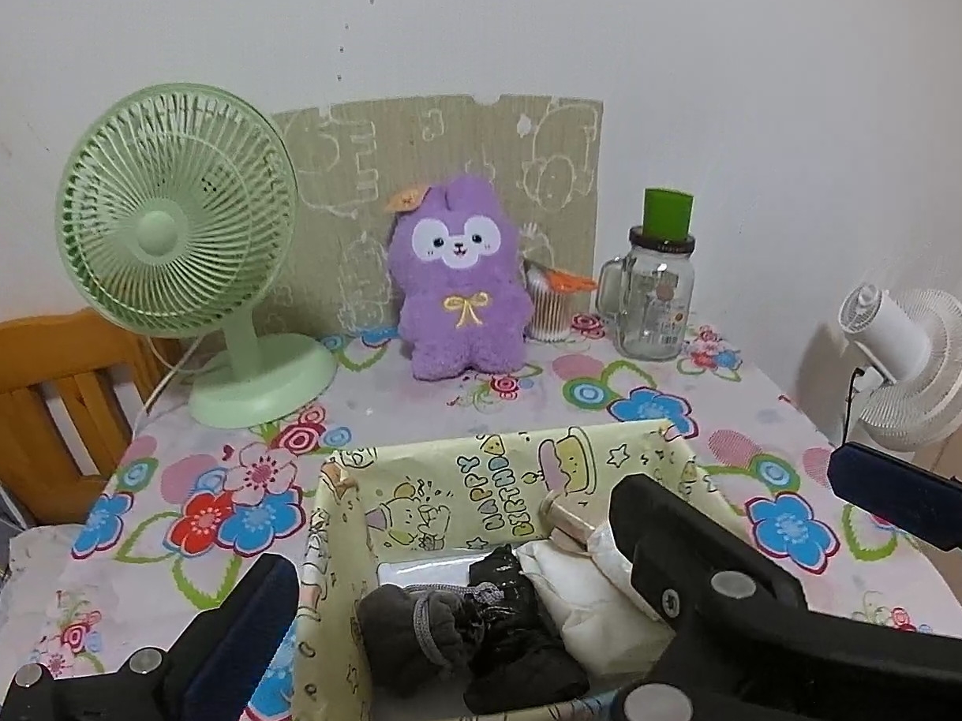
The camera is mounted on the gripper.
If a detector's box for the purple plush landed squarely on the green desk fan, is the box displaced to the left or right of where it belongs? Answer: left
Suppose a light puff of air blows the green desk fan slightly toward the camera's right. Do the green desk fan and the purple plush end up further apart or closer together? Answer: closer together
